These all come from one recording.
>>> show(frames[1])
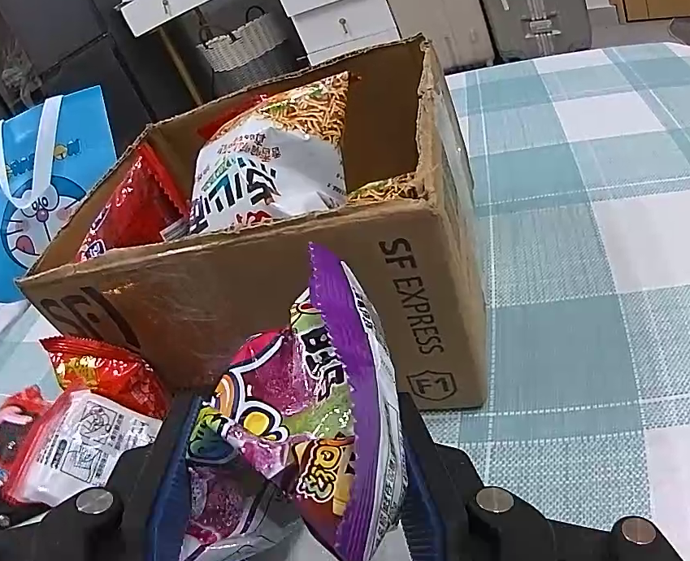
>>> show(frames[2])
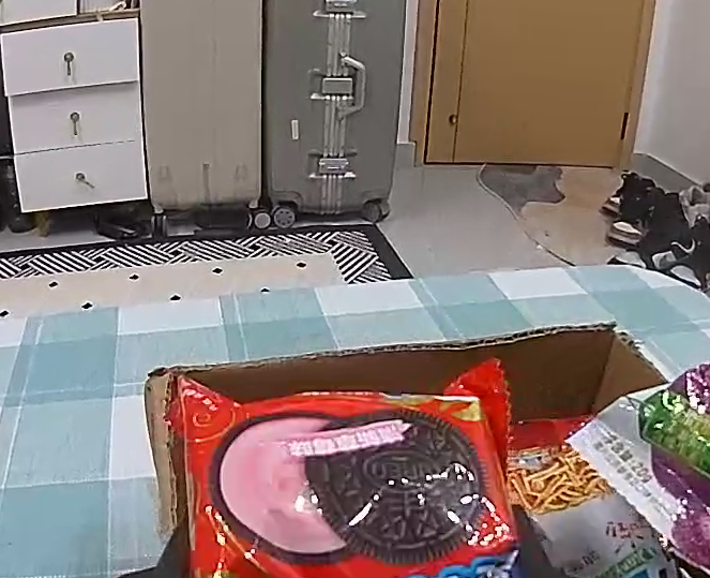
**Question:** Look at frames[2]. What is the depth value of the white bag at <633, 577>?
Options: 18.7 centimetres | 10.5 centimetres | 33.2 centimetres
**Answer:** 18.7 centimetres

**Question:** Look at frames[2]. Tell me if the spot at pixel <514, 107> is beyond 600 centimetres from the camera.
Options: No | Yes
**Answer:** No

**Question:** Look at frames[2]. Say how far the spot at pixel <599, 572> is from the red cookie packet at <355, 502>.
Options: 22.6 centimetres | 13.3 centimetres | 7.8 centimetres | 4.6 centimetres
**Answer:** 13.3 centimetres

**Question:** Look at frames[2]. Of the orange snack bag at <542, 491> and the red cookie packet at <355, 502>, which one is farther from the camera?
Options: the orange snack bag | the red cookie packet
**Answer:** the orange snack bag

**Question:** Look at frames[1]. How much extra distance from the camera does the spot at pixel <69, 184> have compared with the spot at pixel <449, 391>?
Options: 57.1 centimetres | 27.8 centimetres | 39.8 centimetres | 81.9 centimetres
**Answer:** 39.8 centimetres

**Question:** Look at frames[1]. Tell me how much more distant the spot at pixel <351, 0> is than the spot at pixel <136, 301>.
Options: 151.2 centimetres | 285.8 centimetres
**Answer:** 151.2 centimetres

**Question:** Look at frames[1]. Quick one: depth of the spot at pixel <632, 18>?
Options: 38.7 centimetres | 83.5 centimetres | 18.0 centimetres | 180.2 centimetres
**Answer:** 180.2 centimetres

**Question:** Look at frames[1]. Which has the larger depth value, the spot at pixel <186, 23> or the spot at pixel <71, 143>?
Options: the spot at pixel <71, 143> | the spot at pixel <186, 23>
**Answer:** the spot at pixel <186, 23>

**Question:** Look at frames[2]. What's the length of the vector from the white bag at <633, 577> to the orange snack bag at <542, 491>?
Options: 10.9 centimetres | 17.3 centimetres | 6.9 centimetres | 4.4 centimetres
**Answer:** 4.4 centimetres

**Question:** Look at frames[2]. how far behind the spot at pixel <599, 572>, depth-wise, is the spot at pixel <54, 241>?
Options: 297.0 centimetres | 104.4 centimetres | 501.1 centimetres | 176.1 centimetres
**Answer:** 176.1 centimetres

